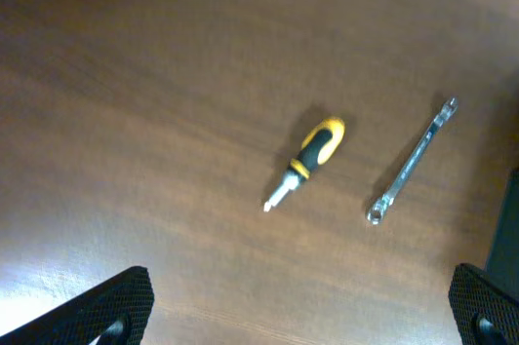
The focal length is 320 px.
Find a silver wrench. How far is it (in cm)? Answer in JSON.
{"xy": [377, 211], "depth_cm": 35.0}
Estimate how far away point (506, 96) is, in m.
0.380
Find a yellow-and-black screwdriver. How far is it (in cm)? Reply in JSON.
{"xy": [320, 143], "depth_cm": 32.2}
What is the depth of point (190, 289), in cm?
32.5
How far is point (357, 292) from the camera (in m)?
0.341
